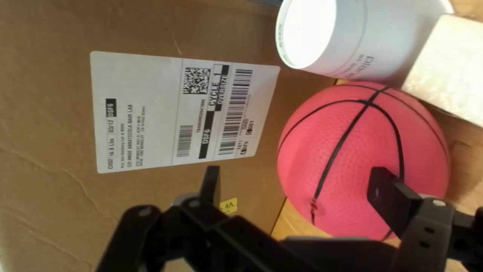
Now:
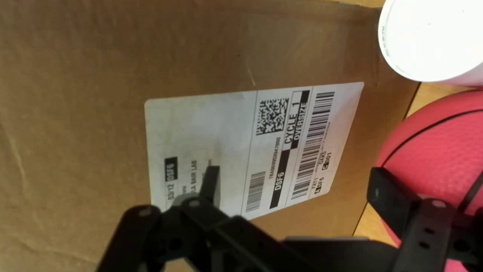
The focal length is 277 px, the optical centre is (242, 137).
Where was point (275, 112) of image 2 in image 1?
[199, 78]
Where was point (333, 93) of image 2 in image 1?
[251, 71]
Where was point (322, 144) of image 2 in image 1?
[244, 112]
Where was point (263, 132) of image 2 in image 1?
[189, 92]
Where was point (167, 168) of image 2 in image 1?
[108, 106]
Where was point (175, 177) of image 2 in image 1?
[114, 115]
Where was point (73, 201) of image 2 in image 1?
[33, 118]
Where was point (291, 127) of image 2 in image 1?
[214, 92]
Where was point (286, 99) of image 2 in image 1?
[208, 69]
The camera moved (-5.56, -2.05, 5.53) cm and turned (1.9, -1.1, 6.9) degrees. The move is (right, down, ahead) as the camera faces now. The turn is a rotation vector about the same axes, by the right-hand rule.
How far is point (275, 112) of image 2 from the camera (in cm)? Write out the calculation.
Same point in image 1: (199, 78)
Lens distortion: small
Without the rotation = (199, 78) rotated by (-1.9, 1.1, -6.9) degrees = (199, 93)
Disparity in x = 199 − 275 = -76 px
Pixels from centre = 199 − 242 = -43 px
Depth = (focal length × move right − pixels from centre × move ahead) ÷ disparity = (277 × (-5.56) − (-43) × 5.53) ÷ (-76) = (-1540.12 − (-237.79)) ÷ (-76) = -1302.33 ÷ (-76) = 17.1 cm
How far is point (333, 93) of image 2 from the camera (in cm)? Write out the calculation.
Same point in image 1: (251, 71)
Lens distortion: small
Without the rotation = (251, 71) rotated by (-1.9, 1.1, -6.9) degrees = (249, 80)
Disparity in x = 249 − 333 = -84 px
Pixels from centre = 249 − 242 = 7 px
Depth = (focal length × move right − pixels from centre × move ahead) ÷ disparity = (277 × (-5.56) − 7 × 5.53) ÷ (-84) = (-1540.12 − 38.71) ÷ (-84) = -1578.83 ÷ (-84) = 18.8 cm
